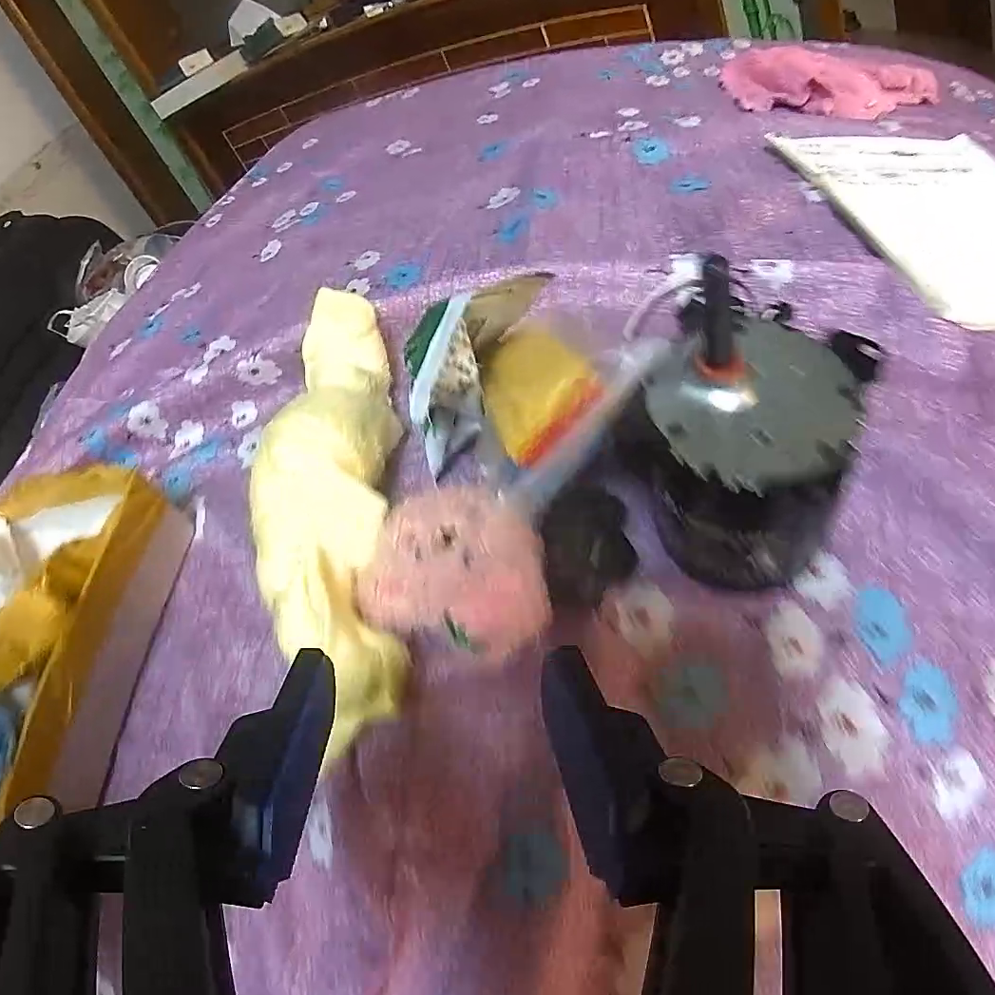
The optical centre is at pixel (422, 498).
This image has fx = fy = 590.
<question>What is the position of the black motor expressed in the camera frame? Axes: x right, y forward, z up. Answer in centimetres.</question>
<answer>(6.8, 11.4, 1.4)</answer>
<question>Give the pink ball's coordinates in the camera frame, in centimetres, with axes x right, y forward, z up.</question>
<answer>(0.5, 15.6, -1.7)</answer>
